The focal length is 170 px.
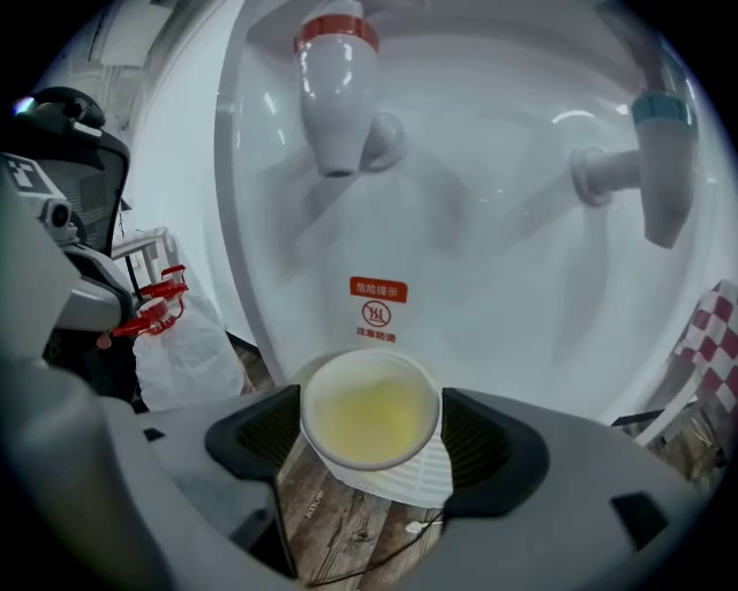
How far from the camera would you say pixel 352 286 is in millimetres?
94

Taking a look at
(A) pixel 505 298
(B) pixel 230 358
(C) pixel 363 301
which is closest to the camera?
(A) pixel 505 298

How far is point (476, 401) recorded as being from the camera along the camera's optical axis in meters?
0.061

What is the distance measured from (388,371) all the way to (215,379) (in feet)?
1.277

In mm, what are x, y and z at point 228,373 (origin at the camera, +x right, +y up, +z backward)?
(-317, -169, -312)

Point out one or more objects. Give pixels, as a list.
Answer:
- pale yellow cup [369,423]
- blue tap [657,162]
- red tap [338,88]
- water dispenser [486,276]

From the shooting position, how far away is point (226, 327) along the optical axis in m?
0.791

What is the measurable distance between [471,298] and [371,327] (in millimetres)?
55

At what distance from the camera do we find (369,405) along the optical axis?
0.089 metres

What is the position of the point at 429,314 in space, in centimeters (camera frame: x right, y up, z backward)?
(3.0, -0.8, -8.5)

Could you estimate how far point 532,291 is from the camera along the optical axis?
0.064 meters

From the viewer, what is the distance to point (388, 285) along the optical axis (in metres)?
0.087

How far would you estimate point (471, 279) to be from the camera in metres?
0.072

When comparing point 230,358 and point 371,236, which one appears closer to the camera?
point 371,236

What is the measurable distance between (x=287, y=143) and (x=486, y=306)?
13.3 cm

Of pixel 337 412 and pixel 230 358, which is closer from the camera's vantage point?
pixel 337 412

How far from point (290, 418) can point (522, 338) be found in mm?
124

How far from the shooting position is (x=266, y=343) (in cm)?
13.2
